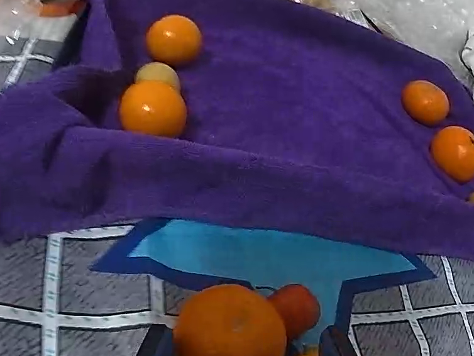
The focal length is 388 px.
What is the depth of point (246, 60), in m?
0.255
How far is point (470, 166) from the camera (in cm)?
24.4
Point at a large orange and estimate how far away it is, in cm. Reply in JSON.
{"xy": [230, 340], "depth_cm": 11.9}
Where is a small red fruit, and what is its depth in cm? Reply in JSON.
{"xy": [296, 305], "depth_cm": 14.5}
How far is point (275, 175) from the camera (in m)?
0.157
